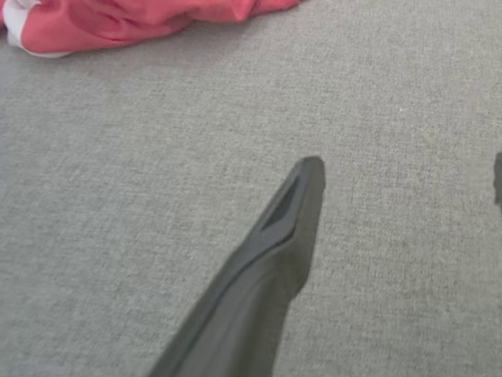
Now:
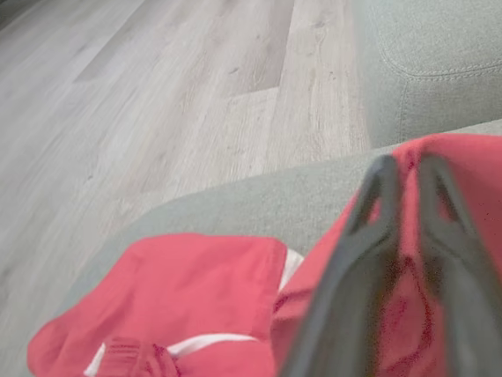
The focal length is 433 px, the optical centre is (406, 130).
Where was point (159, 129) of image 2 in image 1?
out of view
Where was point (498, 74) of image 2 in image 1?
out of view
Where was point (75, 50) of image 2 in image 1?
out of view
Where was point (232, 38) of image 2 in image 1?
out of view
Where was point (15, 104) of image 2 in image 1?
out of view
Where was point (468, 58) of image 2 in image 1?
out of view
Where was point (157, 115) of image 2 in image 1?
out of view
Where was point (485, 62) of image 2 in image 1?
out of view
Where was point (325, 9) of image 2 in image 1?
out of view
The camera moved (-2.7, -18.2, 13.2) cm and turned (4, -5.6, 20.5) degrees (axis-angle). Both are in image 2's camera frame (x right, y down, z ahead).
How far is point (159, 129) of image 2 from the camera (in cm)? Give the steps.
In image 1: out of view, so can't triangulate
Depth ≈ 107.8 cm
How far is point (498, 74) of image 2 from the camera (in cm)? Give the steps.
In image 1: out of view, so can't triangulate
Depth ≈ 44.1 cm
